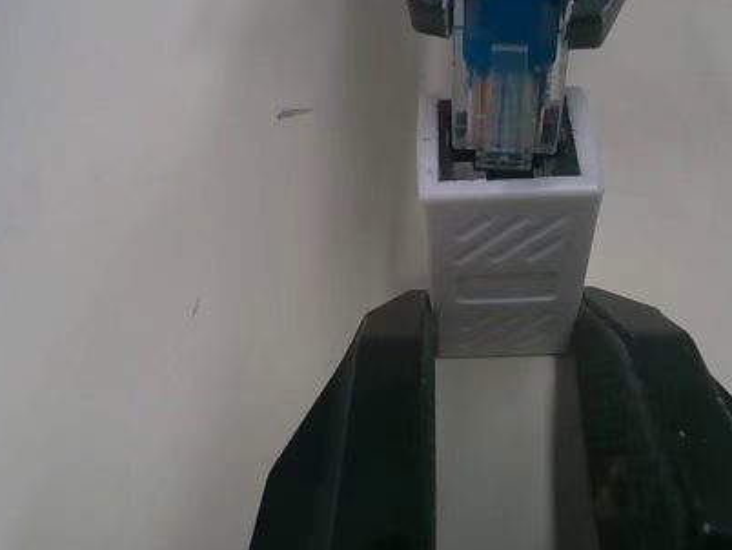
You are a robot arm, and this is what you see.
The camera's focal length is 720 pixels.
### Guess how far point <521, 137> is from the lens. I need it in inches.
3.0

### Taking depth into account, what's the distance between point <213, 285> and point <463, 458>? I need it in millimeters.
48

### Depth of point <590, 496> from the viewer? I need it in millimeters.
83

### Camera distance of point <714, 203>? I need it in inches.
4.4

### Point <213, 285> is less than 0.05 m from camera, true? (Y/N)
N

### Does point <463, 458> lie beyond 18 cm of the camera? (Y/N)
N

